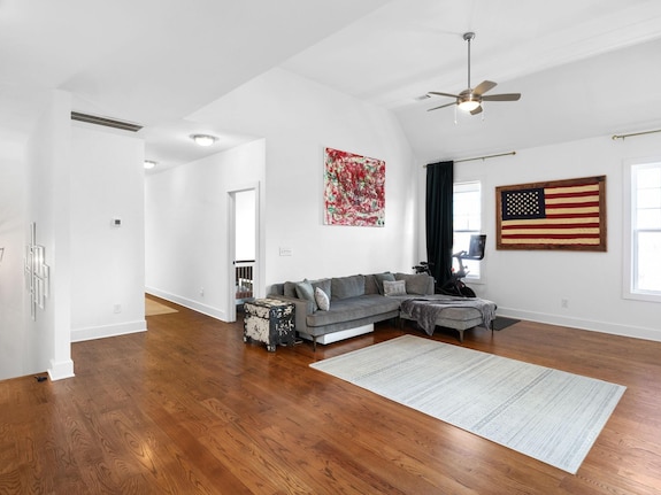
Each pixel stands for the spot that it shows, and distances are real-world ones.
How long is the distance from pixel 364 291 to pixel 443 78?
11.0ft

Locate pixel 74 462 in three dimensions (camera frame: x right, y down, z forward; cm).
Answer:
(-155, 130, 223)

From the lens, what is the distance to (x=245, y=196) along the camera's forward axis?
7.79 metres

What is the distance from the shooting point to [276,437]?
2546 millimetres

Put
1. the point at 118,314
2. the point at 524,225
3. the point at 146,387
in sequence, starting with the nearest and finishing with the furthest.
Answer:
the point at 146,387
the point at 118,314
the point at 524,225

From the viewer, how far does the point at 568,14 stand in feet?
12.6

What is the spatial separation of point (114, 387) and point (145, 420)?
80 cm

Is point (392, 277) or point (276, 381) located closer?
point (276, 381)

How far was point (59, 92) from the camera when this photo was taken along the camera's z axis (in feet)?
11.3

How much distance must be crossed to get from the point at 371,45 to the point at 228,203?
9.92 ft

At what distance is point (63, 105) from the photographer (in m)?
3.46

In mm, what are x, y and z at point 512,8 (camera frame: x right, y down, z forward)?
(1790, -2358, 3728)

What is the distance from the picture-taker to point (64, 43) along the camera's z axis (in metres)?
2.61

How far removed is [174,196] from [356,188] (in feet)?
12.2

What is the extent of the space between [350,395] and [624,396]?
2.38m

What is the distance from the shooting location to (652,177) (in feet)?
17.3

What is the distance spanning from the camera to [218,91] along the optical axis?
11.3 feet

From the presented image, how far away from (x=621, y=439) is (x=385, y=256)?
4480 mm

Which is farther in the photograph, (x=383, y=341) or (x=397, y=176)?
(x=397, y=176)

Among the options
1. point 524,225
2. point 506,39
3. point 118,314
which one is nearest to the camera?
point 506,39

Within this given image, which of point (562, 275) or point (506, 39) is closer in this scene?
point (506, 39)

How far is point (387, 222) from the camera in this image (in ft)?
22.6

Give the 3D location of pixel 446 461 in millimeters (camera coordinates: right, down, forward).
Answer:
(715, 1317, 2322)
